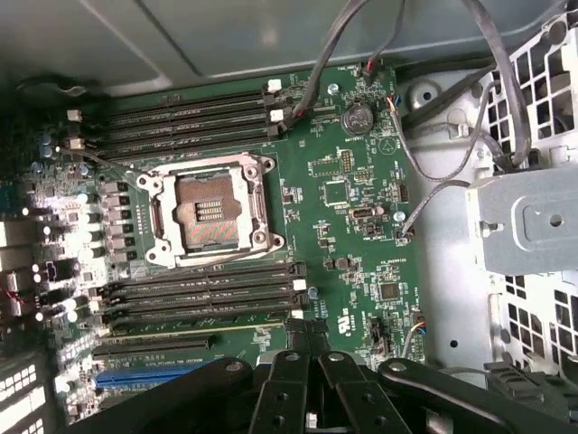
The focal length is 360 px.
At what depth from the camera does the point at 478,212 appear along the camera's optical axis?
0.556ft

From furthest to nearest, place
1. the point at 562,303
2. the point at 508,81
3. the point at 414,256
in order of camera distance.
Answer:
the point at 414,256, the point at 562,303, the point at 508,81

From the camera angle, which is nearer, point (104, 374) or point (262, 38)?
point (262, 38)

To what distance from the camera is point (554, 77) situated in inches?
7.29

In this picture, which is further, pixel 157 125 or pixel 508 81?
pixel 157 125

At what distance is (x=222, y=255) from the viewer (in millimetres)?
259

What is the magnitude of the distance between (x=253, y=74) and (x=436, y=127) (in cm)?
13.9

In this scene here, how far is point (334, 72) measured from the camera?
251mm

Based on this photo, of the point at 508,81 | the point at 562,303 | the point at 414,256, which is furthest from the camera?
the point at 414,256

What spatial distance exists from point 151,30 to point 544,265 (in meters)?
0.229

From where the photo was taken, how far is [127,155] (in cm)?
26.2

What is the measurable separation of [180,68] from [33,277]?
0.635 ft

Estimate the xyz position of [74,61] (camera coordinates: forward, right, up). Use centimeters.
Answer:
(21.3, -12.9, 9.7)

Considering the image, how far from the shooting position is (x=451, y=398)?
8.6 centimetres

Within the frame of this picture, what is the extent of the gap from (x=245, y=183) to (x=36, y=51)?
0.140 m

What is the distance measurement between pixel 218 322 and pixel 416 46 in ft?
0.774

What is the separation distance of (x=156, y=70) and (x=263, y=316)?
0.182 meters

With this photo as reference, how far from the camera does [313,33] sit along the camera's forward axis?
8.14 inches

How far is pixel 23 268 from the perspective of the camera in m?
0.263

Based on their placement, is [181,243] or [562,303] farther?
[181,243]

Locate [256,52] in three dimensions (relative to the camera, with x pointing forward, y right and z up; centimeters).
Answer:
(22.4, -2.0, 10.7)

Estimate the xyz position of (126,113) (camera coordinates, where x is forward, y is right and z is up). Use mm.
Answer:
(260, -119, 79)

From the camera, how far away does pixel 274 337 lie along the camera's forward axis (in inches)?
10.25
